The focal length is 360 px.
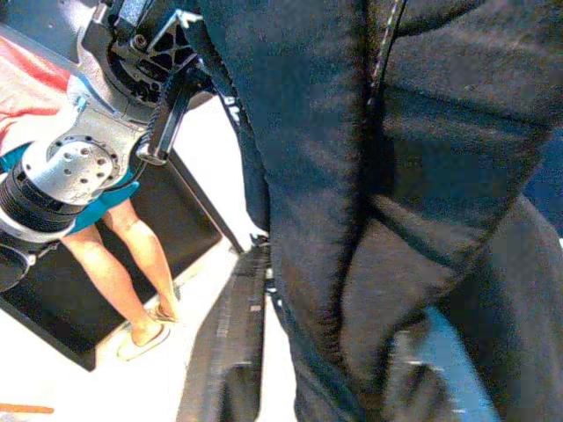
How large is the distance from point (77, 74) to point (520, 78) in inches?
7.20

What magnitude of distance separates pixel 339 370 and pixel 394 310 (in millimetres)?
25

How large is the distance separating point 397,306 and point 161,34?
0.142 meters

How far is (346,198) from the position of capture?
71 millimetres

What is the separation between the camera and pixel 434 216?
6.7 centimetres

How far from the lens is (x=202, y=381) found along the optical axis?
0.215ft

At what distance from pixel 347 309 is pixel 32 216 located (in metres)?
0.268

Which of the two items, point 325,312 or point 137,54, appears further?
point 137,54

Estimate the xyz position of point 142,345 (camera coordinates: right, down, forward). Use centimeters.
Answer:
(-46.8, 46.5, 120.9)

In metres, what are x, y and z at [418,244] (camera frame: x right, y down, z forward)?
(0.027, 0.007, 0.070)

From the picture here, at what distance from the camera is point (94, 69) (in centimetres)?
16.8

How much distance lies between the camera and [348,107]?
66mm

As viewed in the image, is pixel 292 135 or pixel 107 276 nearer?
pixel 292 135

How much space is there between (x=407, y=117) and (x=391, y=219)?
0.020 meters

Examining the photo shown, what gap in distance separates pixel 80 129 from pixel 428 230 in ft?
0.751

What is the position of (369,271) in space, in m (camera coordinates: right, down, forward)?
(0.018, 0.013, 0.073)

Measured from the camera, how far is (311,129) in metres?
0.071

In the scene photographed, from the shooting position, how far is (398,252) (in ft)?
0.233

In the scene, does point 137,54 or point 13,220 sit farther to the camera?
point 13,220

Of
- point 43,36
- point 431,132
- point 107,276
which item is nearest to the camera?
point 431,132

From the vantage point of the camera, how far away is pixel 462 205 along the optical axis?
2.53 inches

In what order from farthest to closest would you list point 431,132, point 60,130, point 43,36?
point 60,130 → point 43,36 → point 431,132

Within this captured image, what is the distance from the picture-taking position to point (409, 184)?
2.69 inches
